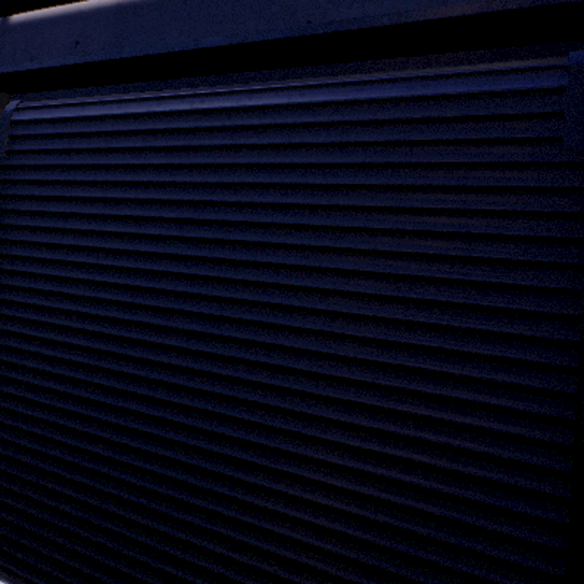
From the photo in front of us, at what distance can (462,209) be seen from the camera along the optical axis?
2619mm

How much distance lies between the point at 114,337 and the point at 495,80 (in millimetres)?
3344

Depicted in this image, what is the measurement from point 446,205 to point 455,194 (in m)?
0.08

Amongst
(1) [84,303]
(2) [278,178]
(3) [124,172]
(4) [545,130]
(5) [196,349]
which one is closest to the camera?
(4) [545,130]

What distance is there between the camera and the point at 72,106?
4135mm

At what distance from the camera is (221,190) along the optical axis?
3.41 meters

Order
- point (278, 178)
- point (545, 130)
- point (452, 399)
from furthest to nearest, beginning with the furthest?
1. point (278, 178)
2. point (452, 399)
3. point (545, 130)

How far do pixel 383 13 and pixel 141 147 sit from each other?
7.08ft

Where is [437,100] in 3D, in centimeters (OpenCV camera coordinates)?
(88, -115, 264)

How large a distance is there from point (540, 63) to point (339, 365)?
215cm

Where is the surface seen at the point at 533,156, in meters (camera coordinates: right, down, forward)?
(1.34, -0.75, 2.42)

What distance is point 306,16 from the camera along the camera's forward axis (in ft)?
8.85

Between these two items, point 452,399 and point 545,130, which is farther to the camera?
point 452,399

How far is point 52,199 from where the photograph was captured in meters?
4.26

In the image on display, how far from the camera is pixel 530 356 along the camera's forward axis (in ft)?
8.22

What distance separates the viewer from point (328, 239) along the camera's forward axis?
119 inches

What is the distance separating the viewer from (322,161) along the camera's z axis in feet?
9.90

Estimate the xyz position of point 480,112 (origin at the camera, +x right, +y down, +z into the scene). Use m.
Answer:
(1.09, -1.04, 2.53)

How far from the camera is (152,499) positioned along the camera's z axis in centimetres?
385

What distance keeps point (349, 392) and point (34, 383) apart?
2940 millimetres

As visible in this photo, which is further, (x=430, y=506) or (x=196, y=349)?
(x=196, y=349)

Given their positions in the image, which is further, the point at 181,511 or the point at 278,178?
the point at 181,511

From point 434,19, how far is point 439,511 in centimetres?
275
